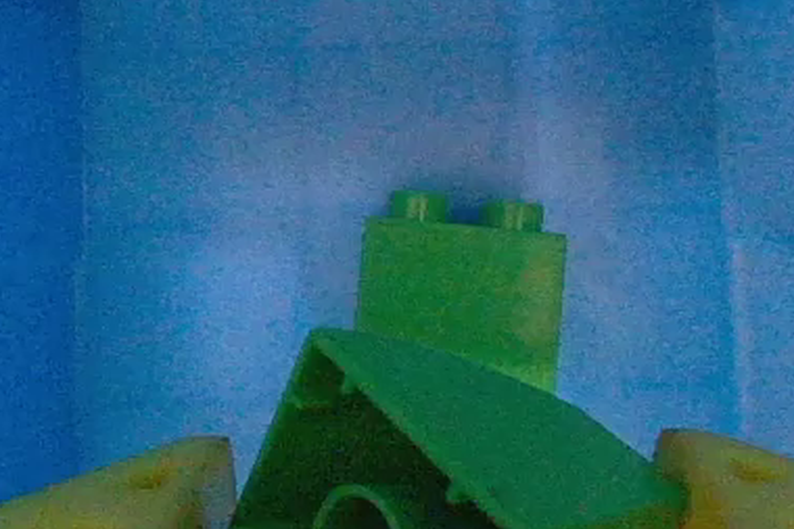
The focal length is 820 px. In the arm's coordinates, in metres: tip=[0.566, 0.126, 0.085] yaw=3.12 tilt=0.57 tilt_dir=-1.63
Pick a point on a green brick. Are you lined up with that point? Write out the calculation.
Green brick: at (473, 291)
Spot straight below the gripper: (443, 477)
Error right in the picture: about 0.007 m
Error up in the picture: about 0.020 m
Picture right, in the arm's axes = (cos(yaw), sin(yaw)) = (cos(3.12), sin(3.12)) = (-1.000, 0.022)
Picture up, in the arm's axes = (-sin(yaw), cos(yaw)) = (-0.022, -1.000)
Move = error right * picture right + error up * picture up = 0.007 * (-1.000, 0.022) + 0.020 * (-0.022, -1.000) = (-0.007, -0.020) m
Goal = tip + move = (0.566, 0.126) + (-0.007, -0.020) = (0.559, 0.106) m
Length of the move = sqrt((-0.007)^2 + (-0.020)^2) = 0.021 m
Lined up (within 0.02 m)? 0.021 >= 0.02, so no
